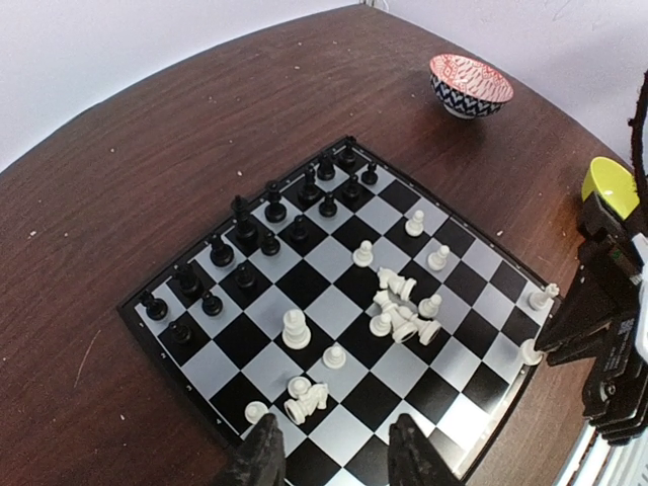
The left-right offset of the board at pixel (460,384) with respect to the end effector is 3.6 inches right.
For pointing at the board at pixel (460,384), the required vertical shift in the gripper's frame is down.
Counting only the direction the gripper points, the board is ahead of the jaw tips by 4.1 inches.
